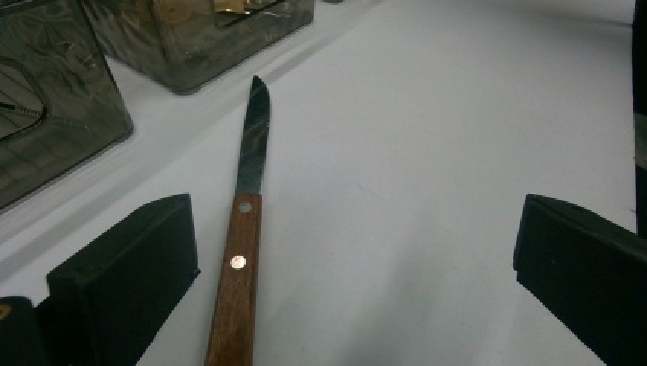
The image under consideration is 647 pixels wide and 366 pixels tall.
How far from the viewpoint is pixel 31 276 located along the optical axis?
131 millimetres

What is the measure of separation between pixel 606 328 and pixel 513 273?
9.0 centimetres

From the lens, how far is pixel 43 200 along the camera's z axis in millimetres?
153

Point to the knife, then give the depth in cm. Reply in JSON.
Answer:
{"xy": [241, 243], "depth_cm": 13.8}

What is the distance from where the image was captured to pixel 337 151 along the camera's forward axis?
0.19m

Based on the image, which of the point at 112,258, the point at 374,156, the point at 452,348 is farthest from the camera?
the point at 374,156

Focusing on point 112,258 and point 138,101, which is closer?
point 112,258

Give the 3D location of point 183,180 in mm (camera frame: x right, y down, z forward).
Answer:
(-70, -1, 168)

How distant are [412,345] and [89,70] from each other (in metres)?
0.18

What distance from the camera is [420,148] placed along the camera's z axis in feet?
0.65

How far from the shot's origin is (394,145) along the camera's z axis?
0.20 meters

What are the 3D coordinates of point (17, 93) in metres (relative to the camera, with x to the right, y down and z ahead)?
(-0.121, -0.035, 0.130)

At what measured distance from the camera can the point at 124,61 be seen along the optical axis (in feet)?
0.73

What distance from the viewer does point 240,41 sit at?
0.741ft

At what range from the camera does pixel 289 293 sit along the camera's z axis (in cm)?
13.5

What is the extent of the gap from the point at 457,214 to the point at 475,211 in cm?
1.1

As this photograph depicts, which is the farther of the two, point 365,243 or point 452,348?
point 365,243

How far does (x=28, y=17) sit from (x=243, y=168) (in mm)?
100
